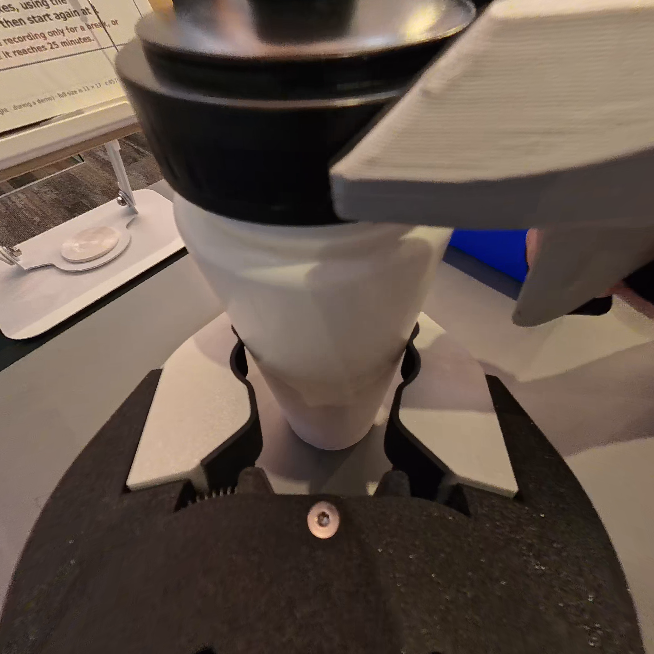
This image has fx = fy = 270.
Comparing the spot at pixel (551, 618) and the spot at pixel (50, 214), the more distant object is the spot at pixel (50, 214).
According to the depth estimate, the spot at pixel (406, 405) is 77 millimeters from the camera.
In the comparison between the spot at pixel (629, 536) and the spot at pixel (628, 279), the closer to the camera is the spot at pixel (628, 279).
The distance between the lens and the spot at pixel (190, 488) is 60 millimeters.
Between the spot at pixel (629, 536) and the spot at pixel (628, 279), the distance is 215 millimeters.
